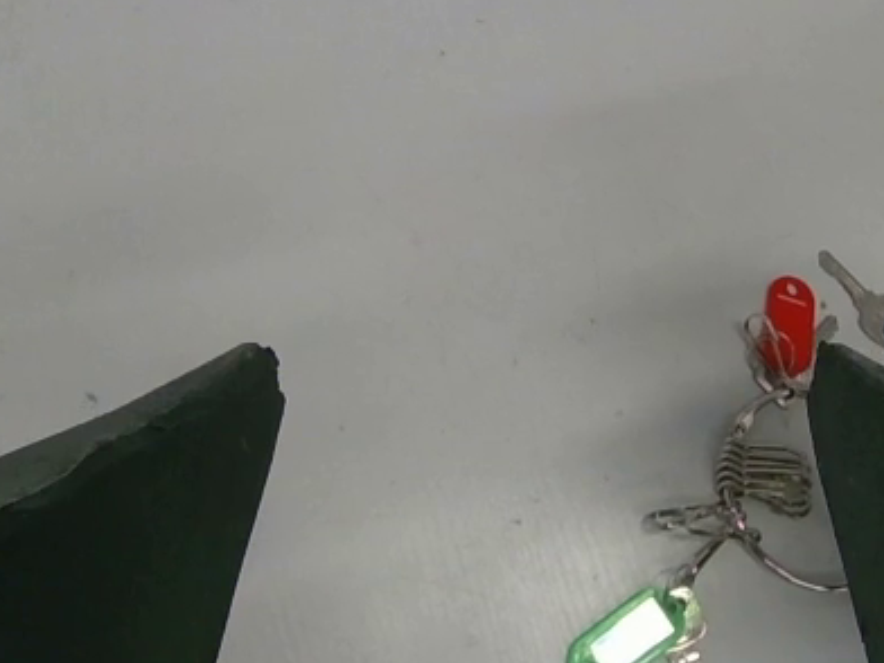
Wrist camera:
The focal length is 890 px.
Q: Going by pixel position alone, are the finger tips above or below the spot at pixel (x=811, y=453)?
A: The finger tips appear above the spot at pixel (x=811, y=453) in the 2D image.
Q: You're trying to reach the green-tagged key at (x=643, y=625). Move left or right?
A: Right, that's it.
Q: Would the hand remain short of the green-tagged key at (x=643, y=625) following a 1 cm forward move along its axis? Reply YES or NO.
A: YES.
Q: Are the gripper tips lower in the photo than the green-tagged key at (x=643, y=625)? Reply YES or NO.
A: NO.
